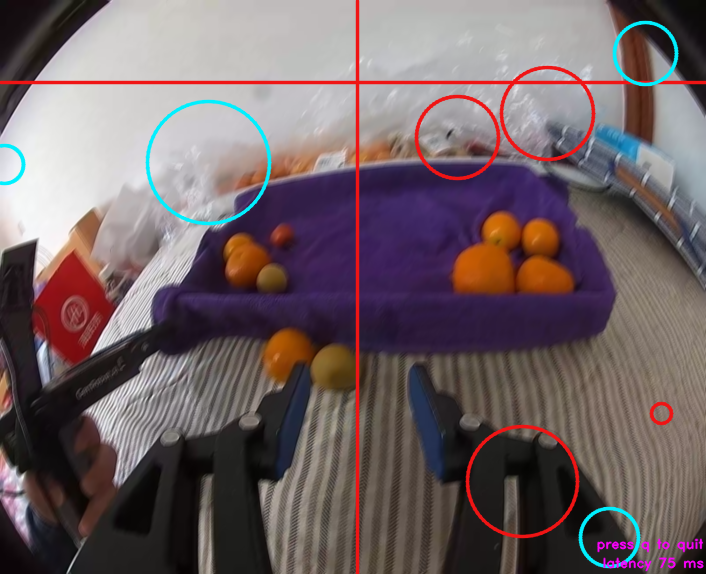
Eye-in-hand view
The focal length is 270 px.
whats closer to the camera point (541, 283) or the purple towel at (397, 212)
point (541, 283)
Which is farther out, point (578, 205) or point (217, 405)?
point (578, 205)
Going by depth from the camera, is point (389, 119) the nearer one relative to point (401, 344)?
nope
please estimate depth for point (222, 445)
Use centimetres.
6.3cm
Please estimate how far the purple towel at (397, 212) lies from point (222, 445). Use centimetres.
24.6cm
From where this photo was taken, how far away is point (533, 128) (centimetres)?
23.2cm
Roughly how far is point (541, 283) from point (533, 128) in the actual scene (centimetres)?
25.0cm
